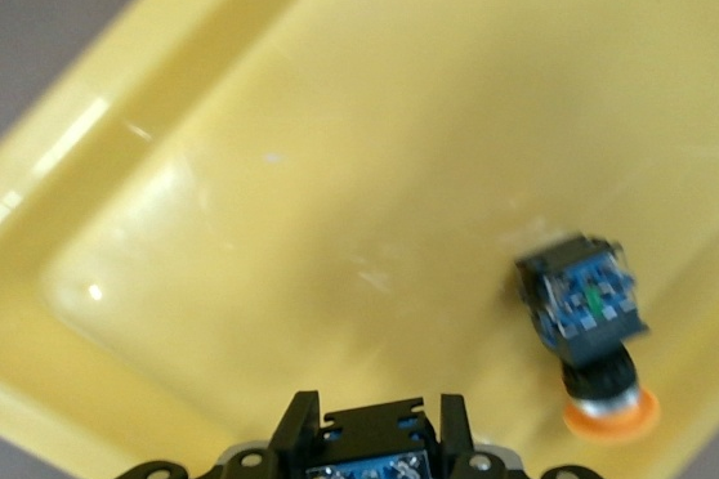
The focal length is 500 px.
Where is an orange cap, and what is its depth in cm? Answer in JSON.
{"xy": [613, 420], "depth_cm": 20.3}
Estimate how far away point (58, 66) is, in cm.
15.9
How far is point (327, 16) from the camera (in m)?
0.175
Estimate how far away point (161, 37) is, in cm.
14.6
